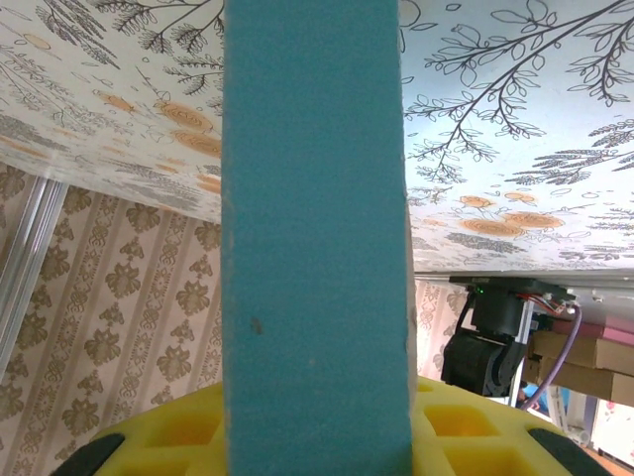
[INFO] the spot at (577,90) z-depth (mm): 101
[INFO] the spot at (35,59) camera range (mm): 170
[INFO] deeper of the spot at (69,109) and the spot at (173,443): spot at (69,109)
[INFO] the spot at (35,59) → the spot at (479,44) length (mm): 186
